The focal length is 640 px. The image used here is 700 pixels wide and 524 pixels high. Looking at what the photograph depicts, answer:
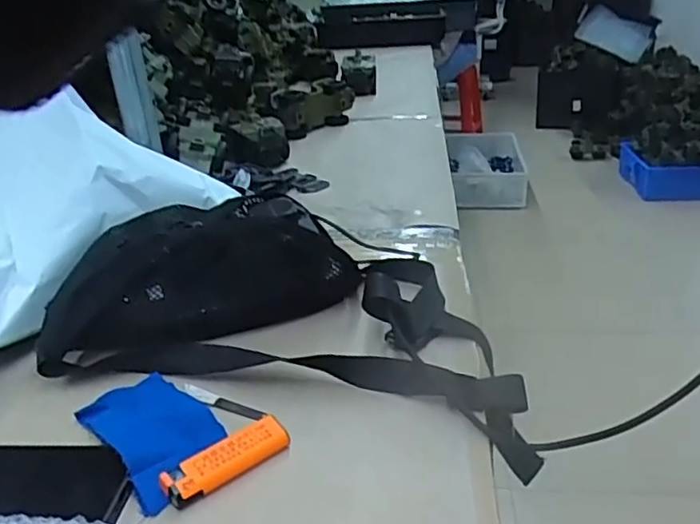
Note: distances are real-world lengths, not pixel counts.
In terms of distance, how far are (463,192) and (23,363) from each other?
8.274 feet

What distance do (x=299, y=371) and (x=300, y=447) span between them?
75mm

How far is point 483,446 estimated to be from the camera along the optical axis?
417mm

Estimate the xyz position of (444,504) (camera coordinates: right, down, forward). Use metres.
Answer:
(0.055, 0.140, 0.368)

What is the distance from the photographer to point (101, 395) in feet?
1.55

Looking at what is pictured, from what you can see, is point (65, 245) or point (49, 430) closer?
point (49, 430)

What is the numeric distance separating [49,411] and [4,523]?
0.19 m

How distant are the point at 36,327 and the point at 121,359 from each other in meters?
0.08

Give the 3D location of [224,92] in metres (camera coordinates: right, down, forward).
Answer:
(-0.218, -0.295, 1.110)

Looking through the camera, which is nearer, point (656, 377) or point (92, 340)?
point (92, 340)

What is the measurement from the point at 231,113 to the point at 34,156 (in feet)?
1.68

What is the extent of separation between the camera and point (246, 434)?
409 millimetres

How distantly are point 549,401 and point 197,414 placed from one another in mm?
1727

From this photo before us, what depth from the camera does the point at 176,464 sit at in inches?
15.57

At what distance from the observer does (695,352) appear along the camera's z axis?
1899 millimetres

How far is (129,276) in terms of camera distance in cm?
52.3

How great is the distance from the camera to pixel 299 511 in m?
0.36

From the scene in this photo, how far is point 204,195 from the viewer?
2.179 feet

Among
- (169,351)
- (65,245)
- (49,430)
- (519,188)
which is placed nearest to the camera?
(49,430)

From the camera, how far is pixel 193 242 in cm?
53.3

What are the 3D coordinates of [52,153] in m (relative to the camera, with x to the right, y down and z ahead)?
(-0.279, -0.101, 0.598)

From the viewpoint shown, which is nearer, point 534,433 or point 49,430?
point 49,430

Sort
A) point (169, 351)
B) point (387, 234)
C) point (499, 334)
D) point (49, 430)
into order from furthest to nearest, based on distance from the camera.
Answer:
point (499, 334) > point (387, 234) > point (169, 351) > point (49, 430)
